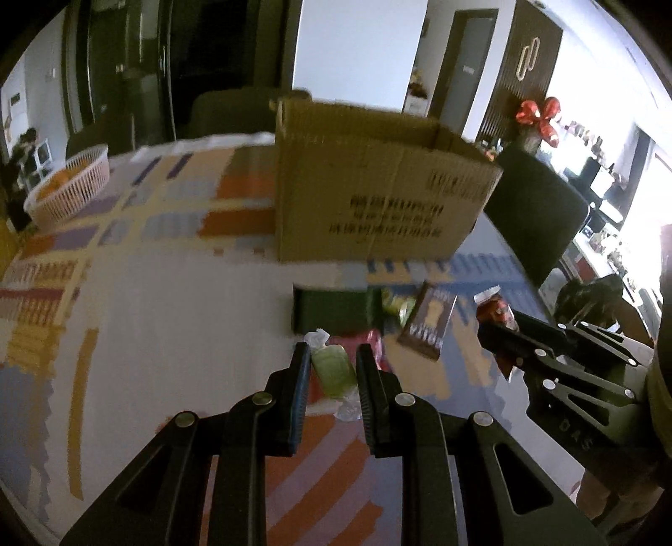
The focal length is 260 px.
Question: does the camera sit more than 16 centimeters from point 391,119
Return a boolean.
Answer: True

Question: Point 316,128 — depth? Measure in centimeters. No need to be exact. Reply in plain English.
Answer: The camera is separated from point 316,128 by 29 centimeters.

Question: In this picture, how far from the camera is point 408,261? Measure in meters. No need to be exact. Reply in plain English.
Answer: Point 408,261 sits 0.32 meters from the camera.

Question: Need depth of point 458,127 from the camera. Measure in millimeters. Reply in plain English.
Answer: Point 458,127 lies at roughly 2438 millimeters from the camera.

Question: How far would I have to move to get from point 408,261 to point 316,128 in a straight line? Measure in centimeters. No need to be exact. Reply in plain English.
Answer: Measured point to point, point 408,261 and point 316,128 are 21 centimeters apart.

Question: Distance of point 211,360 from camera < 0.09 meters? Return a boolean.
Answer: False

